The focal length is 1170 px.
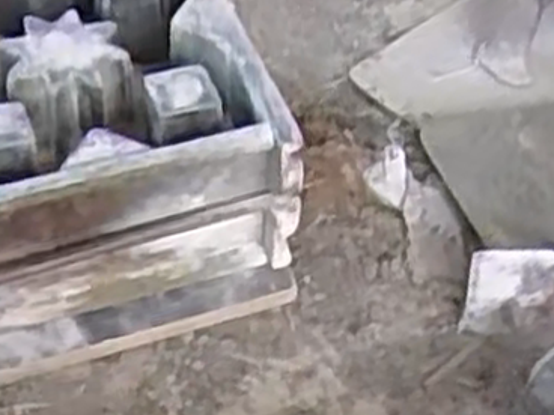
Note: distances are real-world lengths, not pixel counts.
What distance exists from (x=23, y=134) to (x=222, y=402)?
0.200 meters

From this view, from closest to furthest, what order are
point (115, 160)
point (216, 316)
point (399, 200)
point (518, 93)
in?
point (115, 160)
point (216, 316)
point (399, 200)
point (518, 93)

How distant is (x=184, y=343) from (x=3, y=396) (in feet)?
0.376

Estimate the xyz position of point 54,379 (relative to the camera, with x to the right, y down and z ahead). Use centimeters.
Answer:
(-13.5, 10.5, 71.3)

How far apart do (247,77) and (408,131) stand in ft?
0.558

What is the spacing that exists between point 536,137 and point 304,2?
238mm

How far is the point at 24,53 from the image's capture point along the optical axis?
2.325 feet

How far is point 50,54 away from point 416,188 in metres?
0.273

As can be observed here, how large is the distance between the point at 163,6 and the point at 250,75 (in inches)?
3.89

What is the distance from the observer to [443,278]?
0.787m

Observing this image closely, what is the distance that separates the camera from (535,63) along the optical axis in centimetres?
93.3

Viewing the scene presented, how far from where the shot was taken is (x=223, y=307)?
74.6cm

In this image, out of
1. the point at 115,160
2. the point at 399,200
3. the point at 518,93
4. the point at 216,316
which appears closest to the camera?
the point at 115,160

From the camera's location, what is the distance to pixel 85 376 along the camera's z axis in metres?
0.717

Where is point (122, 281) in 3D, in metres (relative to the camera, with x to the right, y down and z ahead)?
(-0.096, 0.046, 0.731)

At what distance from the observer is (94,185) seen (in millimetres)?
656

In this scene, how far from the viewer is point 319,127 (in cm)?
84.6

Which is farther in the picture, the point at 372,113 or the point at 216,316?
the point at 372,113

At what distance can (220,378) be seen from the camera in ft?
2.371

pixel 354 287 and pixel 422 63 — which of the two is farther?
pixel 422 63

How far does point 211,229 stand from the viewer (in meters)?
0.725

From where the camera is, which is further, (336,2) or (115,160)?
(336,2)

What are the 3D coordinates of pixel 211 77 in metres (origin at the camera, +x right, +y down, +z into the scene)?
(-0.041, -0.082, 0.733)
